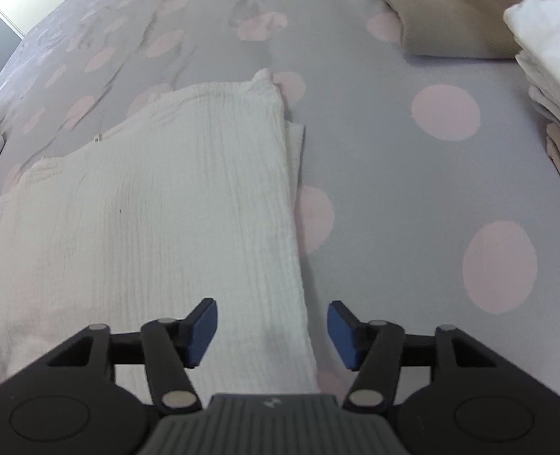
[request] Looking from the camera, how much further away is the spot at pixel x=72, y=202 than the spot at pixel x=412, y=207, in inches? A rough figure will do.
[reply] 4 inches
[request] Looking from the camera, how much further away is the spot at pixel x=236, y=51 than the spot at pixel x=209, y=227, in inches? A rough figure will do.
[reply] 4 inches
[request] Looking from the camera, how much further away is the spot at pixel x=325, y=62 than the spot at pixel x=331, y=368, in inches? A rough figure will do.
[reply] 4 inches
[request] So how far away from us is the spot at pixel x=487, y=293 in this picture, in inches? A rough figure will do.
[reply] 8 inches
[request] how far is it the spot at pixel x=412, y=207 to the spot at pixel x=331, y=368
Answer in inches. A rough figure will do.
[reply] 5 inches
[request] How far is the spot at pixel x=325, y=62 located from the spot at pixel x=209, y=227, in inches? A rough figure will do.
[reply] 9 inches
